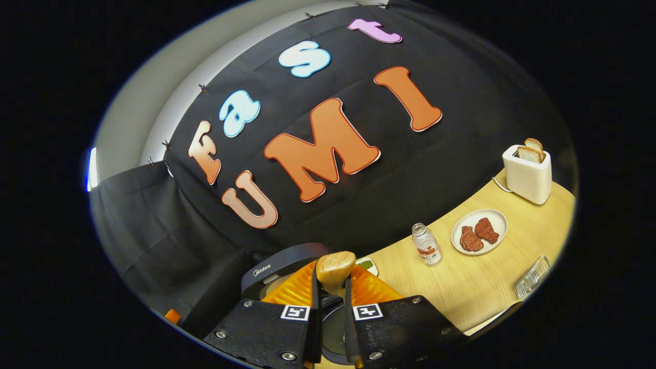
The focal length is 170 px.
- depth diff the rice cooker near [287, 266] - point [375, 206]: -437 mm.
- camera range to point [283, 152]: 596 mm.
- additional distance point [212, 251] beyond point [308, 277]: 580 mm.
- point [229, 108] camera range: 569 mm.
